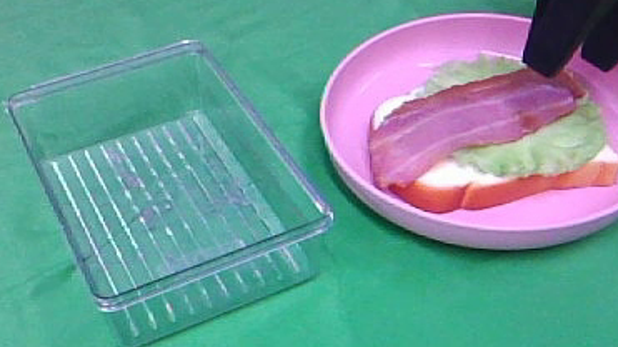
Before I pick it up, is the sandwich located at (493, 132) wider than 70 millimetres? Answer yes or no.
yes

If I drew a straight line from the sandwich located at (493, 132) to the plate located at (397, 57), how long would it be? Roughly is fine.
Measured in 3D, the distance from the sandwich located at (493, 132) to the plate located at (397, 57) is 11 centimetres.

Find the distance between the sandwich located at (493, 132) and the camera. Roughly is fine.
The distance from the camera to the sandwich located at (493, 132) is 50 centimetres.

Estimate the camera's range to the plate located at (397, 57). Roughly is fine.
The camera sees the plate located at (397, 57) at a depth of 57 centimetres.

